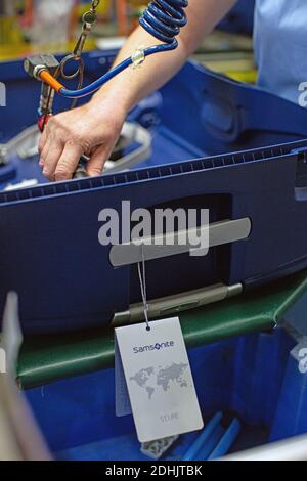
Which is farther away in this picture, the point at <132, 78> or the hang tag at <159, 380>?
The point at <132, 78> is the more distant one.
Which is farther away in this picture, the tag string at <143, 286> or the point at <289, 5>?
The point at <289, 5> is the more distant one.
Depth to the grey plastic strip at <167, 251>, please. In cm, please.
Approximately 128.9 cm.
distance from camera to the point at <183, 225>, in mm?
Around 1300 mm.
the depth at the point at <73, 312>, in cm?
Roughly 127.8 cm.
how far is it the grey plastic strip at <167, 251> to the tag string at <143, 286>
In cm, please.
Just about 6.1 cm.
